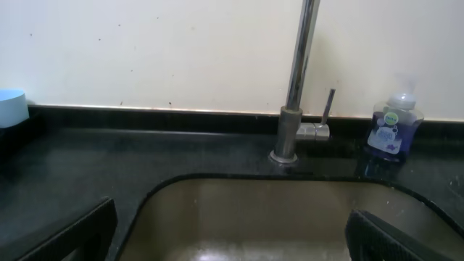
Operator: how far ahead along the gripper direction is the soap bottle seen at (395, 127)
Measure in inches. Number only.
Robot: 9.4
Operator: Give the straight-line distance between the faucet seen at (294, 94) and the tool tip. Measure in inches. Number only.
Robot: 9.9
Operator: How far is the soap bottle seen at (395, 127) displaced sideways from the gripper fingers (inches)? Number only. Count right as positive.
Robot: 8.8
